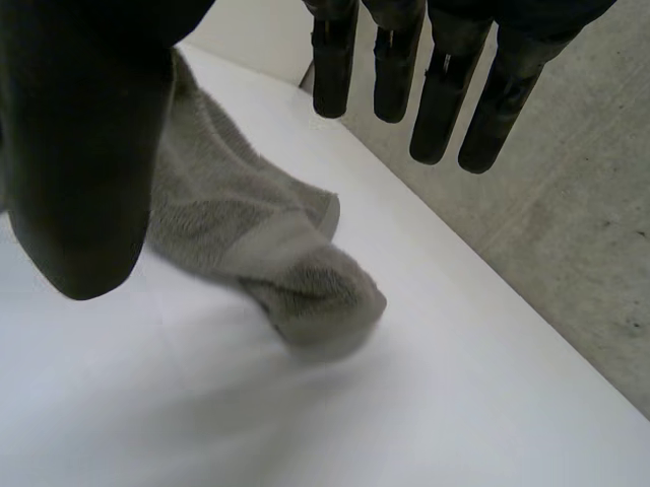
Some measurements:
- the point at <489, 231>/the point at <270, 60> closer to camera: the point at <489, 231>
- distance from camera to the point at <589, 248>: 55 cm
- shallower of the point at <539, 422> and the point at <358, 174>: the point at <539, 422>
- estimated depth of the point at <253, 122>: 61 cm
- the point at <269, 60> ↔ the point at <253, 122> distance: 32 cm
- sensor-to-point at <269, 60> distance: 85 cm
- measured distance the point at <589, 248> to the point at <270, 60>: 69 cm
